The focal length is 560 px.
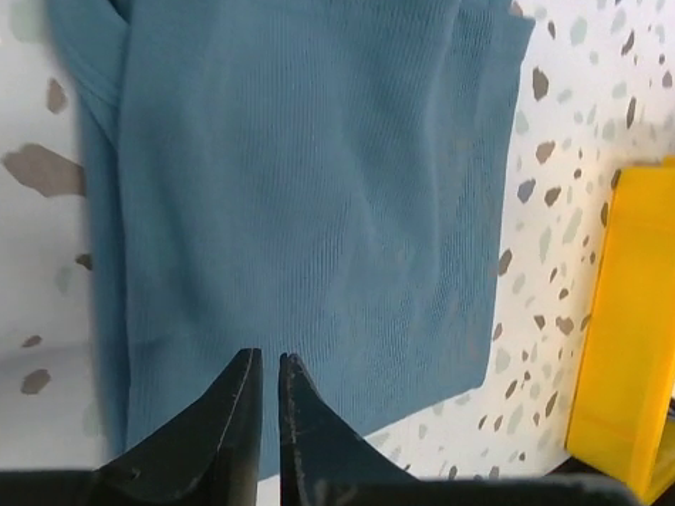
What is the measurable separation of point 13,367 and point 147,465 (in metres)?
0.10

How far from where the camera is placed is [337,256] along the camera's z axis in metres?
0.20

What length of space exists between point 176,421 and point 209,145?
0.304 feet

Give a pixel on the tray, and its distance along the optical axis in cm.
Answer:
(640, 337), 39.0 cm

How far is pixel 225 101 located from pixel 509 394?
0.28 m

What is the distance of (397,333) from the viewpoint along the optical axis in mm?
233

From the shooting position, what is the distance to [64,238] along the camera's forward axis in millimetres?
150

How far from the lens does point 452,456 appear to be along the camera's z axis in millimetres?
324

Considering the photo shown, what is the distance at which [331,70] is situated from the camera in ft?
0.61

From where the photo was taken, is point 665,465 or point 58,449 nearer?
point 58,449

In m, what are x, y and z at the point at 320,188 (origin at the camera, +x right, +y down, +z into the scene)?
(-0.006, -0.022, 0.190)

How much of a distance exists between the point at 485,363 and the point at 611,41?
8.56 inches

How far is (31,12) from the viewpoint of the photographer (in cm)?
13.5

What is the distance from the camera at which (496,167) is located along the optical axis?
0.880 feet

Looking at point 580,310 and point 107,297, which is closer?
point 107,297

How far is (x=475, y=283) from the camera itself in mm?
271

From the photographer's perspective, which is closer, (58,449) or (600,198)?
(58,449)

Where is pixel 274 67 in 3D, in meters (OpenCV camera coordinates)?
(-0.020, -0.058, 0.175)
